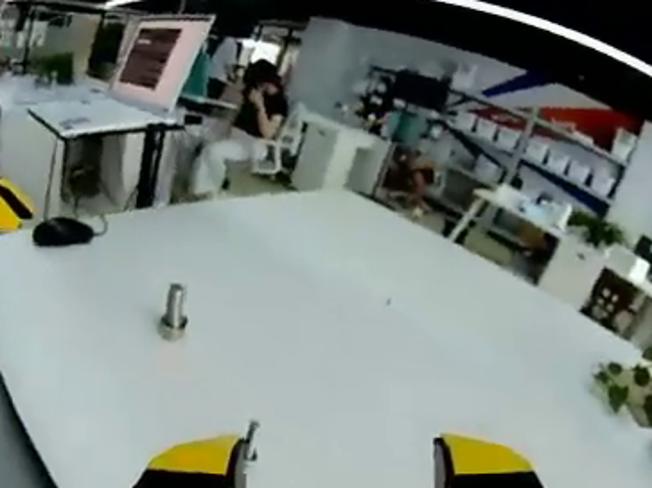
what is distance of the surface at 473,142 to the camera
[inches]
201 inches
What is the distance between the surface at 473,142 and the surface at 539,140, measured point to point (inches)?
39 inches
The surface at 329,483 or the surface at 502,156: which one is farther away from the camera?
the surface at 502,156
